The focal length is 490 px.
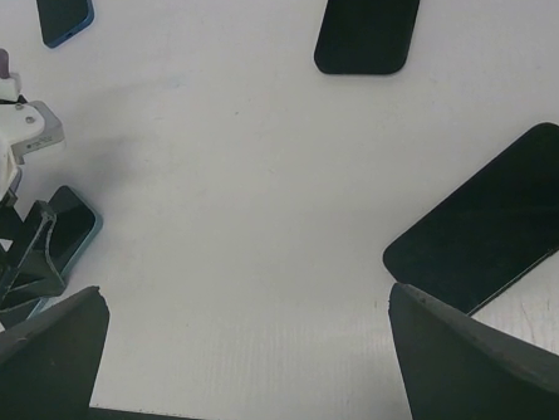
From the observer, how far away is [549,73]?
0.358 m

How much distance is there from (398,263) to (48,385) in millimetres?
279

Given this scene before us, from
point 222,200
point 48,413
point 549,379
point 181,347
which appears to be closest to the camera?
point 549,379

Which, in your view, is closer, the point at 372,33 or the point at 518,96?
the point at 518,96

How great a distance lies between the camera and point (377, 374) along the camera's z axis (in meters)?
0.337

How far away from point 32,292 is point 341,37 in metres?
0.347

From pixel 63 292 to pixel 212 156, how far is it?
19.4cm

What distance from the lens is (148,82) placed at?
50.0 cm

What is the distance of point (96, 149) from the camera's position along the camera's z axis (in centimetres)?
49.6

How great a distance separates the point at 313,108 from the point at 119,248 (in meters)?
0.217

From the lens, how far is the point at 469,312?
319 mm

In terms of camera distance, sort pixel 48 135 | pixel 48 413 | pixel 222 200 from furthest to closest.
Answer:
pixel 222 200
pixel 48 135
pixel 48 413

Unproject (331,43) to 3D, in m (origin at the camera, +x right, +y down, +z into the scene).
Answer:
(0.043, -0.143, 0.425)

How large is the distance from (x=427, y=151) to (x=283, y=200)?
0.117 metres

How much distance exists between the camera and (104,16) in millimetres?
561

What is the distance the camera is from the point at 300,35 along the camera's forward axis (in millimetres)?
450

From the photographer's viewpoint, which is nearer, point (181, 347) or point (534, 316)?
point (534, 316)

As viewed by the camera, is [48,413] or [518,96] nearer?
[48,413]

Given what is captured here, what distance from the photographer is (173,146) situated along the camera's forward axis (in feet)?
1.513

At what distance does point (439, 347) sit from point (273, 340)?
0.885 feet

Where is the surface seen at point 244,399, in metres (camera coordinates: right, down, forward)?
(-0.027, 0.144, 0.361)

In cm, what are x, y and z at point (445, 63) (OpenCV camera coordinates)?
(12.8, -11.4, 38.9)

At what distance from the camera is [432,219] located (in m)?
0.347
